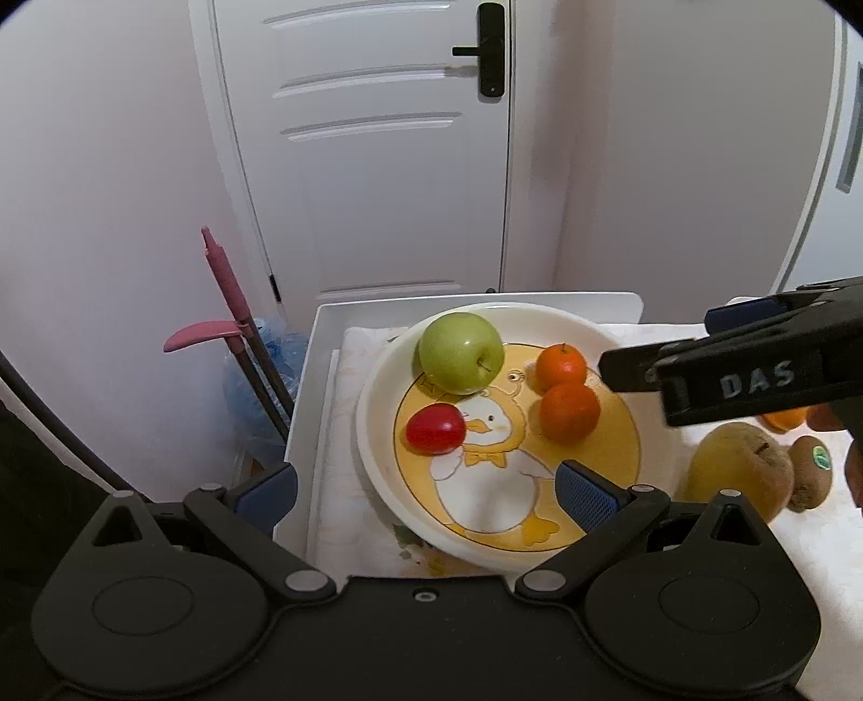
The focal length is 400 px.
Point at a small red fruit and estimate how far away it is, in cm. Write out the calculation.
Location: (436, 428)
Opposite edges: (409, 446), (462, 415)
Size in pixels = √((462 - 409)² + (446 - 415)²) = 61 px
Physical size ≈ 3.6 cm
Depth = focal length · physical size / size in pixels = 400 · 3.6 / 61 = 23.6 cm
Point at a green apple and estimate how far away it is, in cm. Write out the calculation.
Location: (461, 354)
Opposite edges: (424, 330), (497, 376)
Size in pixels = √((497 - 424)² + (376 - 330)²) = 86 px
Physical size ≈ 5.5 cm
Depth = focal length · physical size / size in pixels = 400 · 5.5 / 86 = 25.6 cm
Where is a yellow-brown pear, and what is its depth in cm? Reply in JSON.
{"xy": [739, 466], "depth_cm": 16.4}
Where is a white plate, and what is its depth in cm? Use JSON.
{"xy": [377, 389], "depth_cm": 24.7}
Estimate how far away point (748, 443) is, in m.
0.171
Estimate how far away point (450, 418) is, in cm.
23.1
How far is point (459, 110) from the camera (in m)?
0.894
